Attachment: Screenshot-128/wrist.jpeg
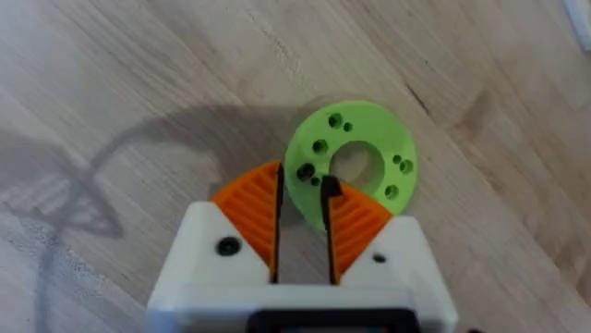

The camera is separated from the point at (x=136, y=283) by 21.1 cm.
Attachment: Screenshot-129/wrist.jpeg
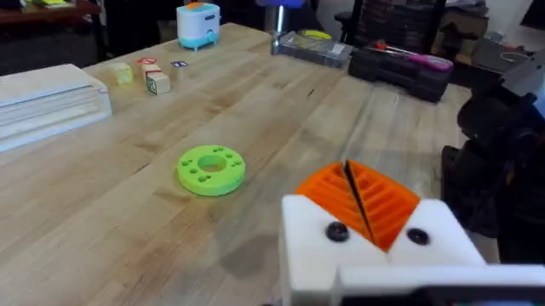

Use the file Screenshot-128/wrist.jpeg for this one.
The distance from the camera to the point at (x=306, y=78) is 22.2 cm.
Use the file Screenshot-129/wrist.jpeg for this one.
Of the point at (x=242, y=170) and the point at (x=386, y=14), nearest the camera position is the point at (x=242, y=170).
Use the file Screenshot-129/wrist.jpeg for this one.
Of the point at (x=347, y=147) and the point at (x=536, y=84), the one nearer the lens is the point at (x=536, y=84).
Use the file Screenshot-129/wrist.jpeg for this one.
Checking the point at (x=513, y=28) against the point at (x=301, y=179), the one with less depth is the point at (x=301, y=179).
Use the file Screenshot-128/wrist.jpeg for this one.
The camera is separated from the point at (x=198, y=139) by 21.1 cm.
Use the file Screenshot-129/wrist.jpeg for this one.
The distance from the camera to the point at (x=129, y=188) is 38.2 cm.
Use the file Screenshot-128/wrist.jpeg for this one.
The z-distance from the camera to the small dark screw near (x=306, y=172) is 20.3 cm.
